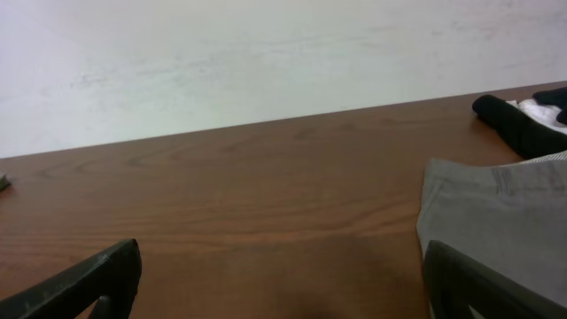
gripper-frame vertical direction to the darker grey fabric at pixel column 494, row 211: down
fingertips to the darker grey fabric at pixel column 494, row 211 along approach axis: 18.2 cm
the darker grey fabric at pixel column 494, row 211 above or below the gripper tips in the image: above
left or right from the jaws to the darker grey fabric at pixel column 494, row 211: right
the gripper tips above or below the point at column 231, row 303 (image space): above
